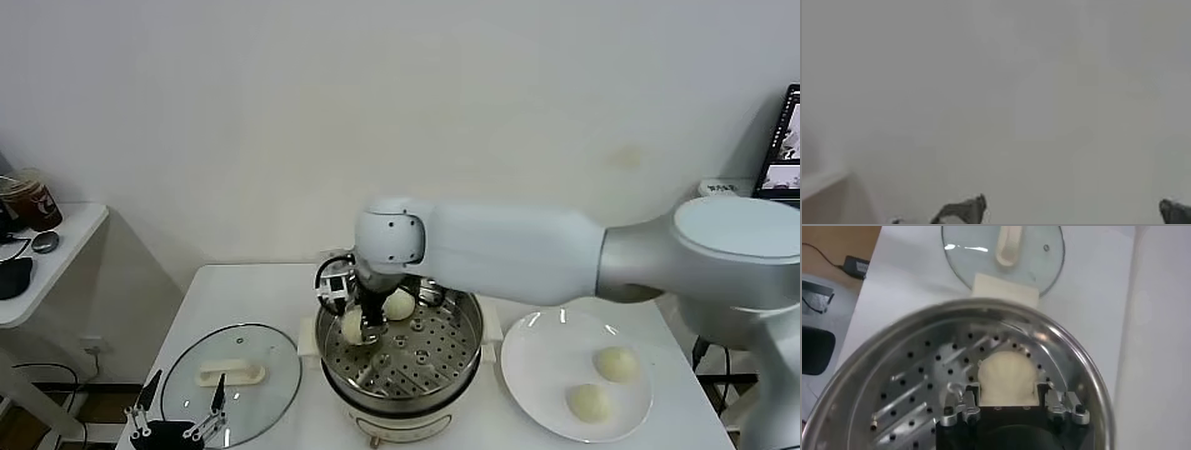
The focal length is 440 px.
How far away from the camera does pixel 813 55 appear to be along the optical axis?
0.747 m

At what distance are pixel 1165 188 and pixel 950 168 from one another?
350mm

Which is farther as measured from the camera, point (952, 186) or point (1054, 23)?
point (952, 186)

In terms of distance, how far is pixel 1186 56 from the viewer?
0.644 meters

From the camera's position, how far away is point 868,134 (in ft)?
2.464

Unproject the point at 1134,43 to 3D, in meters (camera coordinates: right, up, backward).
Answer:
(0.212, 0.105, -0.655)

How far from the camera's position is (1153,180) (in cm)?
68.2

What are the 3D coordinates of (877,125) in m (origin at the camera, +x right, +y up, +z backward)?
(-0.188, -0.021, -0.746)

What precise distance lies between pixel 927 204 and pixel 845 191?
0.454 feet

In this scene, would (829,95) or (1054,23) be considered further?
(829,95)

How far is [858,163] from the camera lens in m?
0.761

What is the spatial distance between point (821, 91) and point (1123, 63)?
48.5 centimetres

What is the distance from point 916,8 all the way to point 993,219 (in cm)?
35.8

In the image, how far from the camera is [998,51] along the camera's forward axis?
27.30 inches

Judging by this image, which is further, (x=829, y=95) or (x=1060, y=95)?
(x=829, y=95)

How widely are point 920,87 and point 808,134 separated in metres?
0.206

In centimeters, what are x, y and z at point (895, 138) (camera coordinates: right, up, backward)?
(-16.0, -4.3, -74.4)

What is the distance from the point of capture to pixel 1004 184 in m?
0.724

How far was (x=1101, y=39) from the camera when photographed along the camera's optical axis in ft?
2.175

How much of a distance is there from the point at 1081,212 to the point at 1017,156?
13.9 cm

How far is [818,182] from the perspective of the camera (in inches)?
27.51
